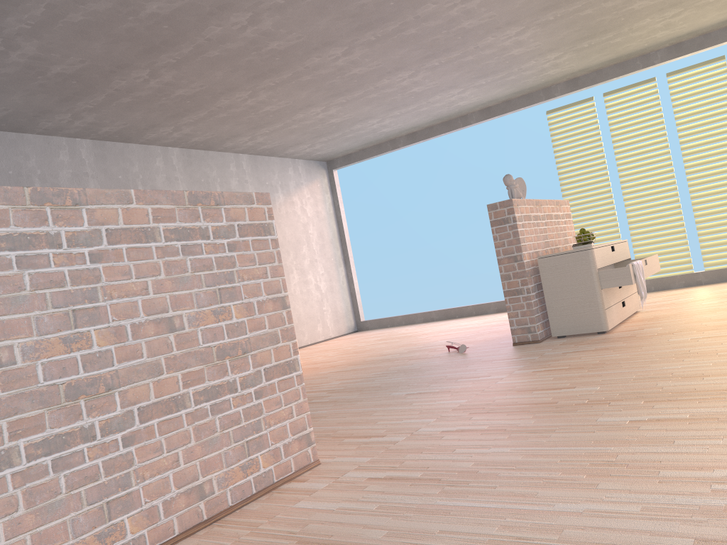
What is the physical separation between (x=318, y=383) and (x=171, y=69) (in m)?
2.56

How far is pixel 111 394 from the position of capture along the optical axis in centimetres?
175

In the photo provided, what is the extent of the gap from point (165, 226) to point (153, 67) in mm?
3038

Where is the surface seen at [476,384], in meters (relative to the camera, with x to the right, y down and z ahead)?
(0.61, 0.61, 3.39)

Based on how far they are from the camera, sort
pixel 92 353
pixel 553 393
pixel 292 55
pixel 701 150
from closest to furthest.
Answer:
pixel 92 353
pixel 553 393
pixel 292 55
pixel 701 150

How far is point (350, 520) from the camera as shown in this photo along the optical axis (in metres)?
1.76

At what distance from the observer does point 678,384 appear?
2.60 meters

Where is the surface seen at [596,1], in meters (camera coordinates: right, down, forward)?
(1.80, -2.10, 4.88)

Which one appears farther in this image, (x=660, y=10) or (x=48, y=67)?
(x=660, y=10)

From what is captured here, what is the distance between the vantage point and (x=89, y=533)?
5.37ft

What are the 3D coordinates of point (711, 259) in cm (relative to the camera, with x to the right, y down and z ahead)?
(355, -13, 642)

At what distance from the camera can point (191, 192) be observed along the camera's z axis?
6.90 ft

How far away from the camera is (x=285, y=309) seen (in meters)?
2.38

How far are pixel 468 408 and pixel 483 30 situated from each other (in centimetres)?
340

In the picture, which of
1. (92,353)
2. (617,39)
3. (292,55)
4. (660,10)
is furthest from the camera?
(617,39)

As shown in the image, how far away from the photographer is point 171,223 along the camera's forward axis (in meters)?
2.01

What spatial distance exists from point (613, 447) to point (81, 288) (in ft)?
5.42

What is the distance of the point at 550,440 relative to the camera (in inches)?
85.0

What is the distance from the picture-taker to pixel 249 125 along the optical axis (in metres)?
6.47

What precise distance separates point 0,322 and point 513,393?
2.22m

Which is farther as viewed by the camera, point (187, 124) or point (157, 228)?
point (187, 124)

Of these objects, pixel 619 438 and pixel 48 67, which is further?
pixel 48 67

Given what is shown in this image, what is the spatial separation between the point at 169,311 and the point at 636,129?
614cm
